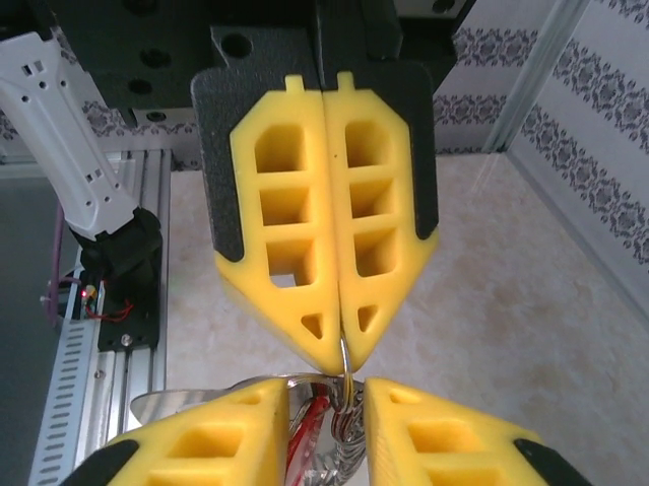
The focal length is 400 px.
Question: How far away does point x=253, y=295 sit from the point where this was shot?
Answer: 8.4 centimetres

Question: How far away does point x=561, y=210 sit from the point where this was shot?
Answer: 79.0 centimetres

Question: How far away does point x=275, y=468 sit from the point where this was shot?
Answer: 7.7 centimetres

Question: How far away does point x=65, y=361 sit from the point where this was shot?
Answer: 48.5 centimetres

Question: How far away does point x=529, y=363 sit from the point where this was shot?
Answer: 55.3 centimetres

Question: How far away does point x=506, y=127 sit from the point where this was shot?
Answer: 90.0 centimetres

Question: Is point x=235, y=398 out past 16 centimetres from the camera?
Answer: No

